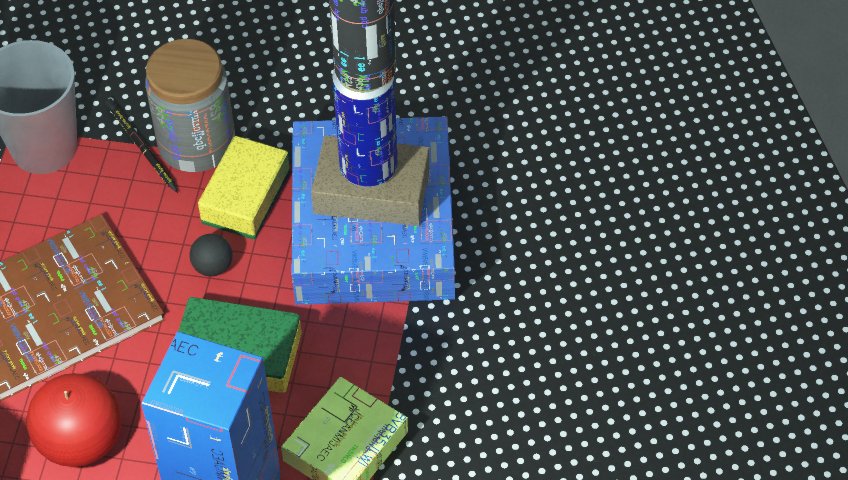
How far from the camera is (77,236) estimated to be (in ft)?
6.164

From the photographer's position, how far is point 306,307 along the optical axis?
6.054 ft

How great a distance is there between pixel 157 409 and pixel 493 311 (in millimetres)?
396

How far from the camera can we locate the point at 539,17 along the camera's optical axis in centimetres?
204.3

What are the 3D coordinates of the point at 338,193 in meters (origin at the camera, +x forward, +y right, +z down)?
(1.811, -0.077, -0.042)

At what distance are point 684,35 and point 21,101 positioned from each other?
26.10 inches

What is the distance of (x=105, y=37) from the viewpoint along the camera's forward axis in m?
2.035

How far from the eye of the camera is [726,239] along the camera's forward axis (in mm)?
1883

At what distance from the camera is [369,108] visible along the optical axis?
1.717m

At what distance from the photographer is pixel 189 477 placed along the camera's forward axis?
164.0cm

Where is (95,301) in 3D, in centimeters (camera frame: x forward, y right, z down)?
(183.7, -30.1, 5.6)

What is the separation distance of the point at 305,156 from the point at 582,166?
0.270m

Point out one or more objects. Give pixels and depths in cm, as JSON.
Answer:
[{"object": "cup", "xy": [32, 90], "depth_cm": 193.6}, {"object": "box", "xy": [375, 200], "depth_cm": 180.8}]

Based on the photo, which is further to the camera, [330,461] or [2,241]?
[2,241]

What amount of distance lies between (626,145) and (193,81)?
0.425m

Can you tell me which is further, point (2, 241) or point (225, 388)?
point (2, 241)

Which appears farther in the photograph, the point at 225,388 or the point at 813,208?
the point at 813,208

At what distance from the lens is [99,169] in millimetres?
1939
